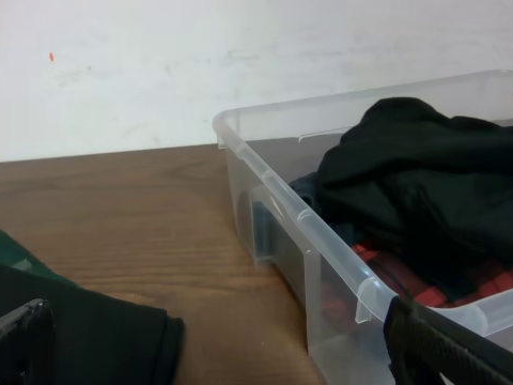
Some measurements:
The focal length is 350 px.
wrist-cam fingertip alignment to the black garment at <119, 336>: 6.5 centimeters to the left, then 12.5 centimeters down
jaw tip to the container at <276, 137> distance: 28.8 centimeters
fingertip plane to the black garment at <119, 336>: 10.3 centimeters
